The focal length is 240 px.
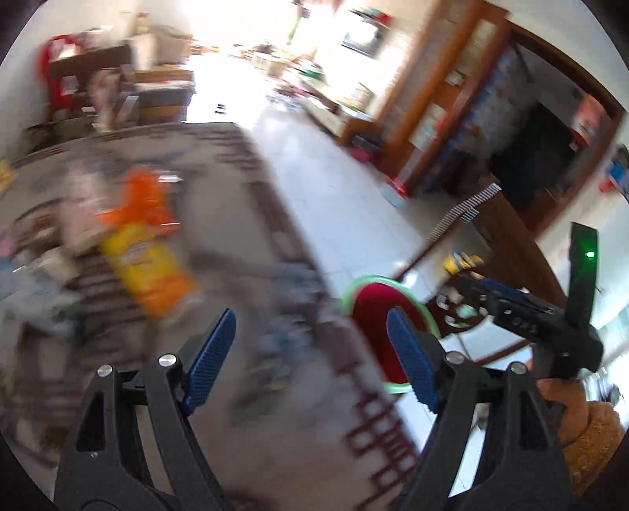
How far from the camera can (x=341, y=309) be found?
1.071 ft

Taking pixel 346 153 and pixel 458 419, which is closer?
pixel 458 419

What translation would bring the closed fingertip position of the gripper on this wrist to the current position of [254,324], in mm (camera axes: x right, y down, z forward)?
(-68, 57, 141)

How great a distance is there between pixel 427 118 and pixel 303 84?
1917 millimetres

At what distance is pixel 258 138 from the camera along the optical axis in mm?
2036

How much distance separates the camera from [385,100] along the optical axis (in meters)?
2.119

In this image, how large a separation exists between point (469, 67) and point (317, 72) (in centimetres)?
231.3

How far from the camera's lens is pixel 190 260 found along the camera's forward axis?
29.1 cm

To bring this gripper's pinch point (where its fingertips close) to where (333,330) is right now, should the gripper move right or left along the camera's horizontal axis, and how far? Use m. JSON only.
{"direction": "right", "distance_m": 0.028}

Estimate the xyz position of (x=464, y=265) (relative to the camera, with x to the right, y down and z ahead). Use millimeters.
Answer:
(1196, 151, 1644)

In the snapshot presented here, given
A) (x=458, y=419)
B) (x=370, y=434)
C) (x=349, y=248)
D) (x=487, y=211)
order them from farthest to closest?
(x=349, y=248) → (x=487, y=211) → (x=370, y=434) → (x=458, y=419)

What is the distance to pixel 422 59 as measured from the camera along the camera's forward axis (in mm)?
1634

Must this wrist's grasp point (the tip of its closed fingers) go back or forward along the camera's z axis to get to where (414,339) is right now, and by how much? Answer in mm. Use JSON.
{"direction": "back", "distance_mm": 45}

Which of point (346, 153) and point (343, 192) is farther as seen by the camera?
point (346, 153)

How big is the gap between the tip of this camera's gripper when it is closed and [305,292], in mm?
196

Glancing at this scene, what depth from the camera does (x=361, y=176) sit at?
2206mm

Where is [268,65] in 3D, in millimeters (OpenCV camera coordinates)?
(-802, -3267, 3411)

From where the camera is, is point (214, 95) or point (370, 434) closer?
point (370, 434)

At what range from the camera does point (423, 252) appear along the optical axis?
0.623m

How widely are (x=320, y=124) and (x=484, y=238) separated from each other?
8.252 feet

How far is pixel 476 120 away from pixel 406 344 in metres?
2.613

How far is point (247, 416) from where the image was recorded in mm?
201

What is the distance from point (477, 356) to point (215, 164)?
188.7cm

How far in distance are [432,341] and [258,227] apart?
32.0cm

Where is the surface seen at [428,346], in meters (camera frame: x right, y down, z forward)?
(0.045, 0.039, 0.080)

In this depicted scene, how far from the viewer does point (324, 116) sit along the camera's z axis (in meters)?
2.543

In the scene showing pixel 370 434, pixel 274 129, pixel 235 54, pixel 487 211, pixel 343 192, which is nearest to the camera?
pixel 370 434
